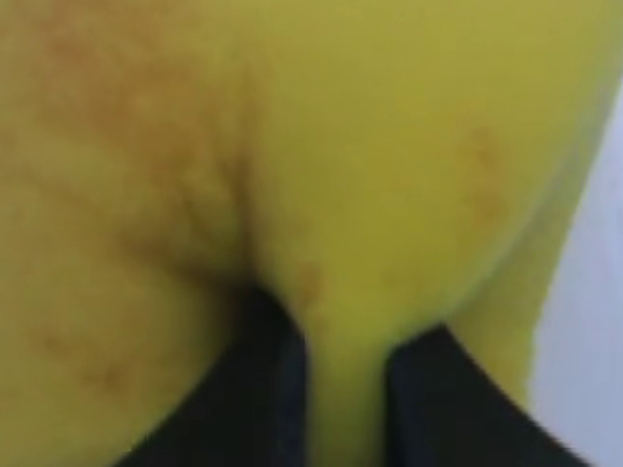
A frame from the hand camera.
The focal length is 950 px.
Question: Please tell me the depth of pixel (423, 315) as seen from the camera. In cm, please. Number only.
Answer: 10.9

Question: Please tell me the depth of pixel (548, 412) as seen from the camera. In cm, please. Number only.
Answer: 14.9

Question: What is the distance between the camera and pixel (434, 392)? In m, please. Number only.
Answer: 0.094

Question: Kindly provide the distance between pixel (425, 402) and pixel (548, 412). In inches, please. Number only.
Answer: 2.5

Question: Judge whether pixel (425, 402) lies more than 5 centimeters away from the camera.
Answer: yes

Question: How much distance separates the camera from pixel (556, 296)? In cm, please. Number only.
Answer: 15.3

